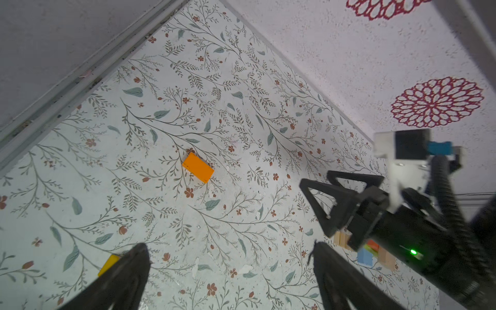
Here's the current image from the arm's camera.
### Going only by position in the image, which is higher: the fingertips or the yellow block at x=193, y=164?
The yellow block at x=193, y=164.

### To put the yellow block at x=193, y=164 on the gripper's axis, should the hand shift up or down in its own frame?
down

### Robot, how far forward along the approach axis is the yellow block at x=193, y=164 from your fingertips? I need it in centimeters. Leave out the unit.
23.1

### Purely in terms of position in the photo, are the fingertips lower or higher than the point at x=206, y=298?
Higher.

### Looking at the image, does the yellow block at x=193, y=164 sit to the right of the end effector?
No.

